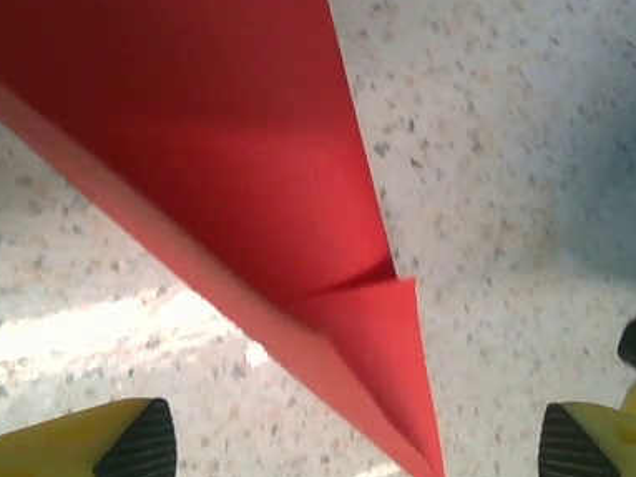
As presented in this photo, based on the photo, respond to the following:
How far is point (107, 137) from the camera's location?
0.127 metres

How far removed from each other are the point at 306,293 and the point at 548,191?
0.088m

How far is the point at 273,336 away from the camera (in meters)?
0.163

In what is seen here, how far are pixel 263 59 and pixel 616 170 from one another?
0.135 metres

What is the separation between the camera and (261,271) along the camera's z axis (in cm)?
15.3

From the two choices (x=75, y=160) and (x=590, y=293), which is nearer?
(x=75, y=160)

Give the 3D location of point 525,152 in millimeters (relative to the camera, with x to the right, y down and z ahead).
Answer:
(61, -25, 187)

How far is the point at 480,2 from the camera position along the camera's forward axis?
0.161 metres

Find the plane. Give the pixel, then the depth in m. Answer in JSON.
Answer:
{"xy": [198, 112], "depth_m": 0.134}

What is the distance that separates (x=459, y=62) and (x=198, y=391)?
4.12 inches

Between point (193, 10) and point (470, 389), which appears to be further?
point (470, 389)

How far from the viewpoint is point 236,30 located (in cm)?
13.2

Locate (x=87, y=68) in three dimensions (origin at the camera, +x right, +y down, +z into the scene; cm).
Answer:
(-4.3, -3.2, 12.1)

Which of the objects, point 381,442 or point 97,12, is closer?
point 97,12

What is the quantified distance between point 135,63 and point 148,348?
0.206ft

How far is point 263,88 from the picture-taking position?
139 mm

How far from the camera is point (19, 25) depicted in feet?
0.371

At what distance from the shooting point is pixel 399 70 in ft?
0.511
